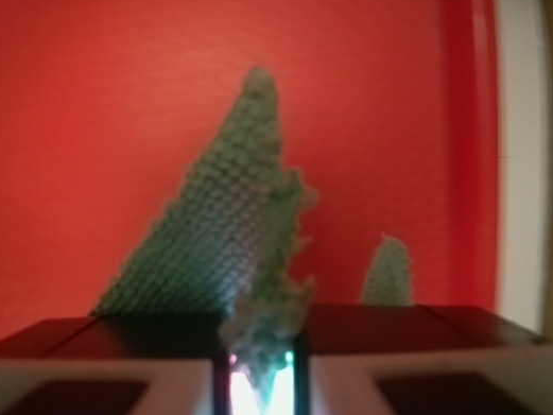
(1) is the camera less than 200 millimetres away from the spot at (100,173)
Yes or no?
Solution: Yes
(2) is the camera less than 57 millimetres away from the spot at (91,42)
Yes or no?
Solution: No
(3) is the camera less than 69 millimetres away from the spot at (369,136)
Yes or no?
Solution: No
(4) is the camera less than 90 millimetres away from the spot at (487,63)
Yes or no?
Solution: No
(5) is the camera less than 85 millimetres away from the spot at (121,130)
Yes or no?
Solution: No
